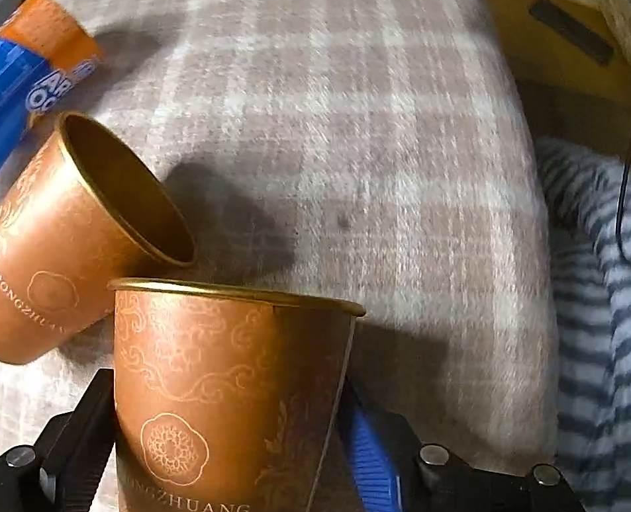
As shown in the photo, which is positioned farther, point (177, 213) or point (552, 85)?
point (552, 85)

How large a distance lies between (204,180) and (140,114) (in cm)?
6.1

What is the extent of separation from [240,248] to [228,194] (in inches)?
1.00

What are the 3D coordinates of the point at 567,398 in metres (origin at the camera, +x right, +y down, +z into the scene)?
(0.158, 0.081, 0.202)

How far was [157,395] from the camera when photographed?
79 mm

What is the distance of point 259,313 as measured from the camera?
3.09 inches

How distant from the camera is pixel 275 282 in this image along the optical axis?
0.155 metres

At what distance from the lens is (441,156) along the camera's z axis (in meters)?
0.170

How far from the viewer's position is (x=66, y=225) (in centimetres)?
9.7

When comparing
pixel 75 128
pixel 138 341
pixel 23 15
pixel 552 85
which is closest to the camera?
pixel 138 341

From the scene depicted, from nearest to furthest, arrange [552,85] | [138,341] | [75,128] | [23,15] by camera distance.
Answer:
[138,341] → [75,128] → [23,15] → [552,85]

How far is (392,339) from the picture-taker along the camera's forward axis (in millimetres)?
146

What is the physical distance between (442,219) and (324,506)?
0.118 meters

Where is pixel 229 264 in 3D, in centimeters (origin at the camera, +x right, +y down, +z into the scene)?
(-3.4, 0.3, 15.8)

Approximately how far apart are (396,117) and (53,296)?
157 millimetres

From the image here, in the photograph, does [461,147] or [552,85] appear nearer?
[461,147]

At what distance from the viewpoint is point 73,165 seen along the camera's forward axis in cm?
9.5

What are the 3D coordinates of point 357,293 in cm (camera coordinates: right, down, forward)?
(1.6, 1.4, 15.2)

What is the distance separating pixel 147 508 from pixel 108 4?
1.034 feet

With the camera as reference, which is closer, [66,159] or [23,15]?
[66,159]

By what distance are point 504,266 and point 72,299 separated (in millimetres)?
157

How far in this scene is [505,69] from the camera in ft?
0.626

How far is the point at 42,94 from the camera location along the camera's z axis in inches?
6.71
